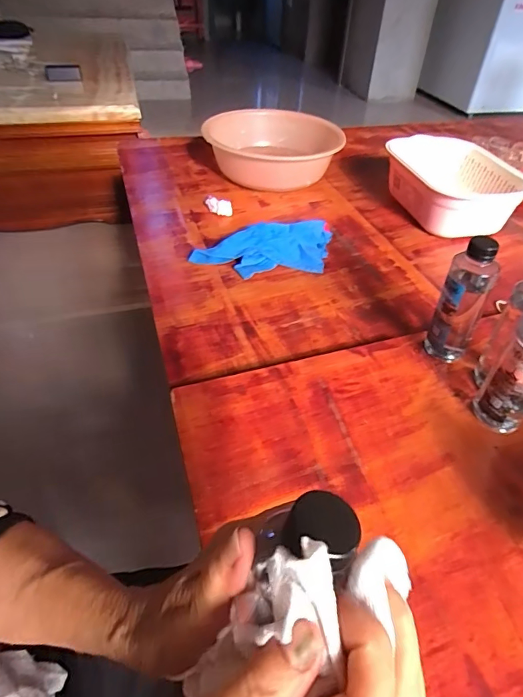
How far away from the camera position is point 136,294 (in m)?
1.925

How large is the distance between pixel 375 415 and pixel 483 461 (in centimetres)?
12.2

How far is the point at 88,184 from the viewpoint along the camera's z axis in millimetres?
1641

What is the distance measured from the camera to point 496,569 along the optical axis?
0.416 metres

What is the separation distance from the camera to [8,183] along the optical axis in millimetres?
1585

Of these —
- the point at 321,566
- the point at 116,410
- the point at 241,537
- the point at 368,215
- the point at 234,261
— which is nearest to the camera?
the point at 321,566

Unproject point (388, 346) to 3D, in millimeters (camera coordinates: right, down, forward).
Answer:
(176, -8, 600)

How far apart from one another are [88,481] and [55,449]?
139 millimetres

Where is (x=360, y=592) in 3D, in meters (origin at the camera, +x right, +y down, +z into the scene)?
(0.043, 0.102, 0.201)

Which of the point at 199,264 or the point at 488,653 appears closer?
the point at 488,653

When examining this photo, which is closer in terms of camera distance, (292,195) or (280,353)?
(280,353)

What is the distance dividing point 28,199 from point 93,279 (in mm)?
400

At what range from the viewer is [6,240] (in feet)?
5.672

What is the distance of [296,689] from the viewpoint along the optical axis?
182mm

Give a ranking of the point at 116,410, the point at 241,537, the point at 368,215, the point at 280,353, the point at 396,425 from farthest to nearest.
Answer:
the point at 116,410 → the point at 368,215 → the point at 280,353 → the point at 396,425 → the point at 241,537

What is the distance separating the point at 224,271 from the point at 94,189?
3.979ft

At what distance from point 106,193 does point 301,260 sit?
124.2cm

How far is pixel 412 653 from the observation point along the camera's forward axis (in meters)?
0.189

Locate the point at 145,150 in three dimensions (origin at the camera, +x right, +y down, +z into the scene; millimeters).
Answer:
(-304, -524, 1082)

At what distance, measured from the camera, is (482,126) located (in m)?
1.410

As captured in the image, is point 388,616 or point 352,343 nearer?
point 388,616

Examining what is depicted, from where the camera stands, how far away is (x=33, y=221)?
1.721 m

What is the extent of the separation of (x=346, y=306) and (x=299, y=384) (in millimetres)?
195
